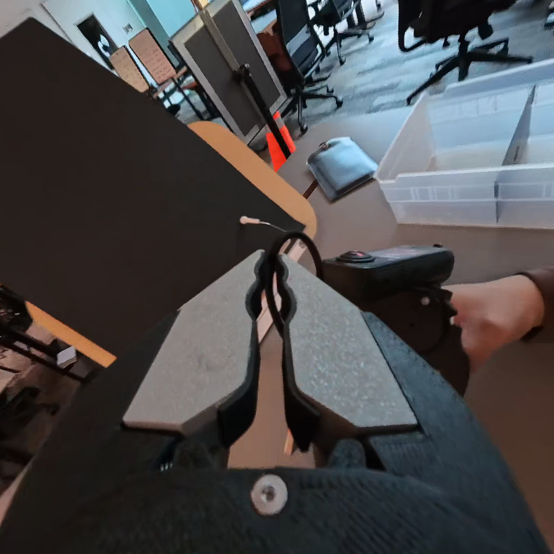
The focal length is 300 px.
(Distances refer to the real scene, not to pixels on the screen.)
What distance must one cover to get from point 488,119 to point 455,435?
0.58m

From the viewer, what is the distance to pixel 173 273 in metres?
0.37

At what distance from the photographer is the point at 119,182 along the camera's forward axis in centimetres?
37.4

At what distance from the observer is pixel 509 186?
1.155 ft

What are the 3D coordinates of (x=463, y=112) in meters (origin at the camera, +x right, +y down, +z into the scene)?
(0.293, -0.259, 0.491)

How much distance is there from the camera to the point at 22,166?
0.34 meters

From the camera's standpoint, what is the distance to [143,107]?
408mm

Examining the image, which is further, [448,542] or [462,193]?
[462,193]

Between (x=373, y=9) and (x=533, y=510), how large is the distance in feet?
17.14

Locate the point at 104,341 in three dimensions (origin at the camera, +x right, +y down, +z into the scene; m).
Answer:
(-0.191, 0.072, 0.329)

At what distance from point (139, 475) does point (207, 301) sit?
0.05 meters

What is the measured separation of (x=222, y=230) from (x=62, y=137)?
8.60 inches

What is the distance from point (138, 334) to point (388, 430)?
13.26 inches

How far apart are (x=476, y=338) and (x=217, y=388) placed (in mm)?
246

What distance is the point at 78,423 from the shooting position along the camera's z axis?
6.3 centimetres

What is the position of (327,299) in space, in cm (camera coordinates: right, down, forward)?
(1.6, 0.8, 10.1)

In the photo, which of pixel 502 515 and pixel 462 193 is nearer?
pixel 502 515

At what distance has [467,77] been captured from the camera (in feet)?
6.64

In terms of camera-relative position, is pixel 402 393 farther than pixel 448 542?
Yes

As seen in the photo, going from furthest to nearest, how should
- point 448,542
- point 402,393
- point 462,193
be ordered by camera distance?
point 462,193 > point 402,393 > point 448,542

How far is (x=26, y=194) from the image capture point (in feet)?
1.11

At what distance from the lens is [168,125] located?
0.41 m

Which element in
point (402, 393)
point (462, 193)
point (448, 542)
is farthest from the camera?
point (462, 193)
